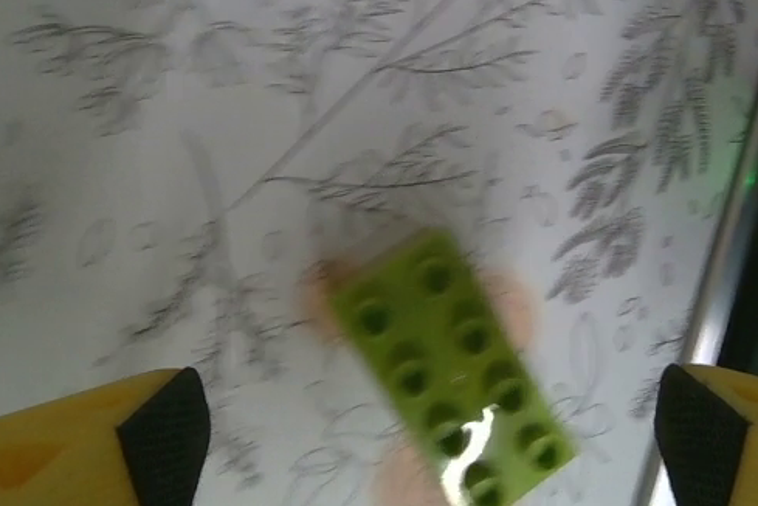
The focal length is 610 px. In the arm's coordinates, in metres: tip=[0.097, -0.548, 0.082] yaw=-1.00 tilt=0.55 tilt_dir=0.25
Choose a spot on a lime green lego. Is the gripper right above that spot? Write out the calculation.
Lime green lego: pixel (422, 325)
Going straight down, the gripper lands at: (395, 342)
Error right in the picture ~ 0.007 m
Error up in the picture ~ 0.003 m
Picture right, in the arm's axes = (cos(yaw), sin(yaw)) = (cos(-1.00), sin(-1.00)) = (0.540, -0.841)
Picture up, in the arm's axes = (-sin(yaw), cos(yaw)) = (0.841, 0.540)
Move = error right * picture right + error up * picture up = 0.007 * (0.540, -0.841) + 0.003 * (0.841, 0.540) = (0.006, -0.004) m
New position = tip + move = (0.097, -0.548) + (0.006, -0.004) = (0.103, -0.552) m
Length of the move = sqrt(0.006**2 + (-0.004)**2) = 0.007 m
Lined up (within 0.02 m)? 0.007 < 0.02, so yes
